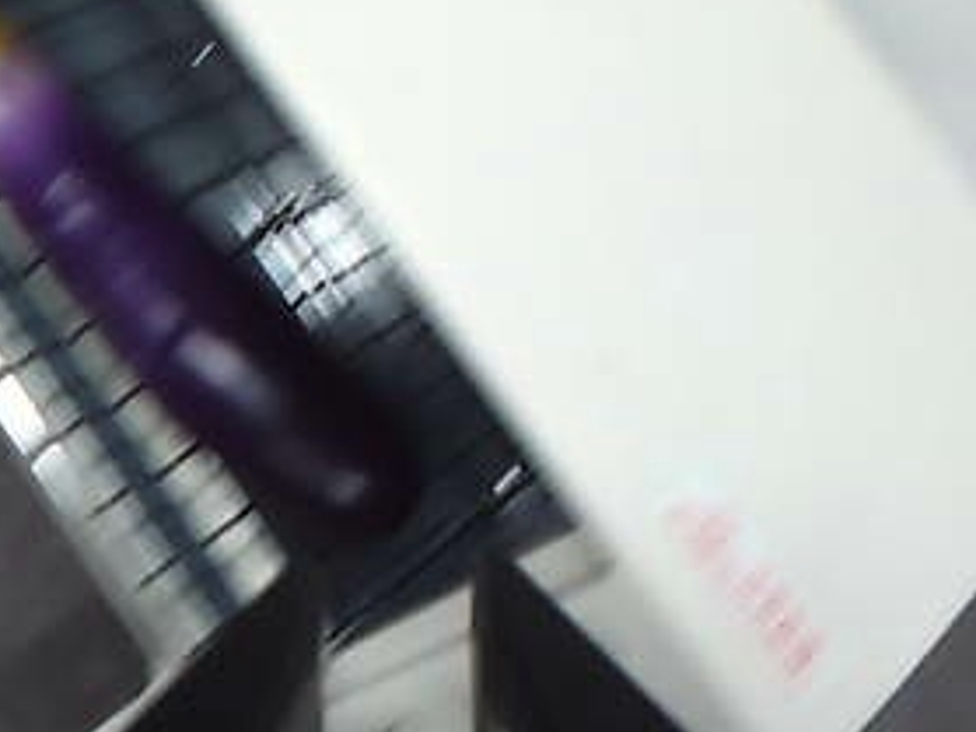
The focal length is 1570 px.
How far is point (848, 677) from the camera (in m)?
0.365
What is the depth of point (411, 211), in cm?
36.4
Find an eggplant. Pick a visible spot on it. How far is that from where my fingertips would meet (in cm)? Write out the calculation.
Where the fingertips would meet: pixel (404, 609), depth ~ 12.3 cm
Eggplant: pixel (211, 341), depth ~ 42.5 cm
Ahead = object depth - fingertip depth = 42.5 - 12.3 = 30.2 cm
Right of the fingertips ~ -5.0 cm
Down from the fingertips ~ 0.0 cm
Total distance = sqrt(ahead**2 + right**2 + down**2) = sqrt(30.2**2 + (-5.0)**2 + 0.0**2) = 30.6 cm
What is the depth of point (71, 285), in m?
0.437
